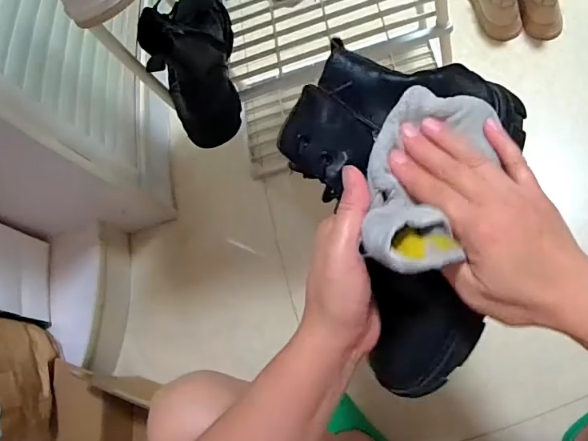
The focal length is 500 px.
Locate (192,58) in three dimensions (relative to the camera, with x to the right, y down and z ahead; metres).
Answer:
(-0.119, -0.170, 0.519)

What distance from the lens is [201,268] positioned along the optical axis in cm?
90.2

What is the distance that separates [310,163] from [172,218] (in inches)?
25.42

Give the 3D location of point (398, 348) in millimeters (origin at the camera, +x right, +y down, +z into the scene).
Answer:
(71, 95, 349)

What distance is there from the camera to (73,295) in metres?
0.86

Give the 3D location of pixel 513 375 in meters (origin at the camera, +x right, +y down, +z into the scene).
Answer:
(0.326, 0.261, 0.703)

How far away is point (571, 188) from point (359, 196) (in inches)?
22.67

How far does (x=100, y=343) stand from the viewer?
0.88 m

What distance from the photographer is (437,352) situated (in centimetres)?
34.0

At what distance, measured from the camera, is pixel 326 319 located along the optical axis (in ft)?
1.01

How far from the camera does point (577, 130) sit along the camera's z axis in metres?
0.73

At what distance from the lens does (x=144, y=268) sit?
0.93 m

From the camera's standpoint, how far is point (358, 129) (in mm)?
340

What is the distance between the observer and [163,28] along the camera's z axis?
0.50 m

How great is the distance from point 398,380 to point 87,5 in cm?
40.4
